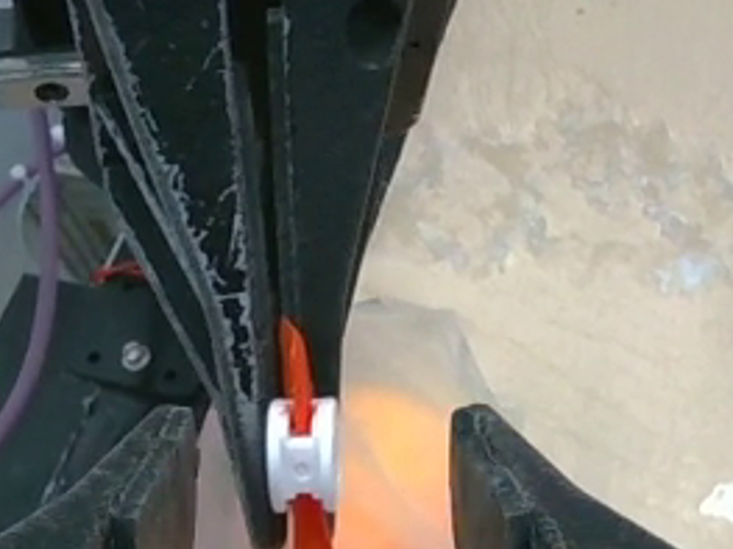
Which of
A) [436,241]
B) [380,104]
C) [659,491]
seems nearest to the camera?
[380,104]

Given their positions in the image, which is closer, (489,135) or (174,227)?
(174,227)

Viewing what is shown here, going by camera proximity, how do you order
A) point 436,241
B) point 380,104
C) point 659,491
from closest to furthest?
point 380,104 → point 659,491 → point 436,241

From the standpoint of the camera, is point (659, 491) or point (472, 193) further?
point (472, 193)

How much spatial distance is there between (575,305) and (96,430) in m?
0.223

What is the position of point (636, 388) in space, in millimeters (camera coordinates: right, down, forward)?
(114, 49, 466)

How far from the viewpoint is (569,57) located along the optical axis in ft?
1.891

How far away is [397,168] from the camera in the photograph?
0.554 metres

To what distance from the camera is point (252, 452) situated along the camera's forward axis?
161mm

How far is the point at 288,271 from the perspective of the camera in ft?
0.510

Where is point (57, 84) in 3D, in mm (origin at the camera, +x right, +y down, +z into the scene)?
(-56, -34, 197)

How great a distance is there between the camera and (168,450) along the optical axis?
120 millimetres

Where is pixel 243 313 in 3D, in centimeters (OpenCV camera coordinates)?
(-1.8, 0.6, 15.5)

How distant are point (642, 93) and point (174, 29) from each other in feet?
1.476

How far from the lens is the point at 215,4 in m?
0.139

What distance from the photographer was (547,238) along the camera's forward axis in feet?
1.691

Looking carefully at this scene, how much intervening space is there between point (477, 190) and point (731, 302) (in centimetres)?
13.0

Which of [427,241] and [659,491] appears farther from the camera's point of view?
[427,241]

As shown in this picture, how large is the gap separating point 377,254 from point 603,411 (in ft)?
0.433

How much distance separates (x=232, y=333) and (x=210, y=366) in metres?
0.029

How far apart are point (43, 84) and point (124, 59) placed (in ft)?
0.206

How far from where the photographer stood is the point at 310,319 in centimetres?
15.8

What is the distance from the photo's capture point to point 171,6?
138 millimetres
